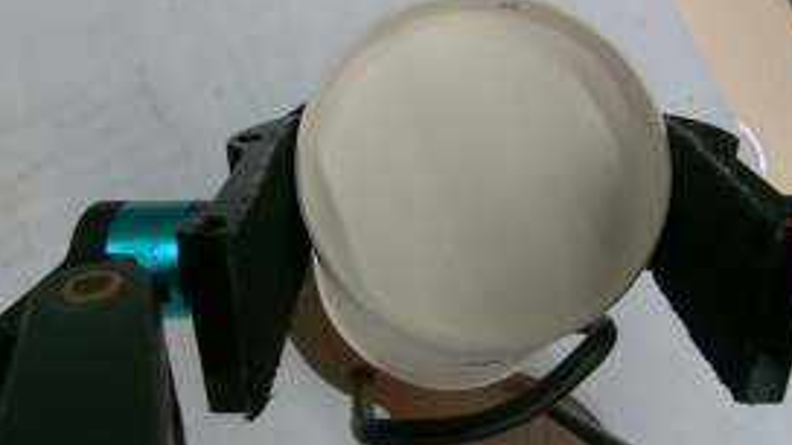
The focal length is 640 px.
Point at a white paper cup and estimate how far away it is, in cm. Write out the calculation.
Position in the image: (481, 155)
Edges: (373, 27), (570, 329)
Span in pixels = √((570 - 373)² + (329 - 27)²) = 361 px
Physical span ≈ 5.6 cm
Depth = focal length × physical span / span in pixels = 640 × 5.6 / 361 = 9.9 cm
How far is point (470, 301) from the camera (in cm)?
9.5
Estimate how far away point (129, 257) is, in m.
0.079
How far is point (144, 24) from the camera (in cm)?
28.4
